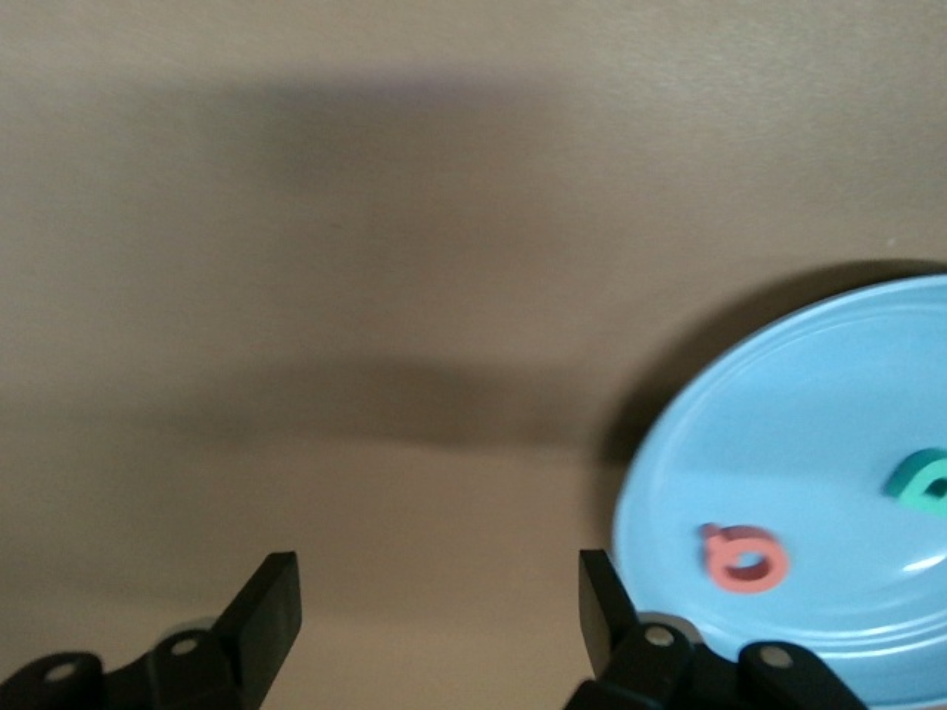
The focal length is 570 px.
Operator: Estimate the straight-line distance from the gripper tips to the blue plate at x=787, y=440. [m] Use a full sentence.
Robot: From the fingertips, the distance to the blue plate comes to 0.143 m.
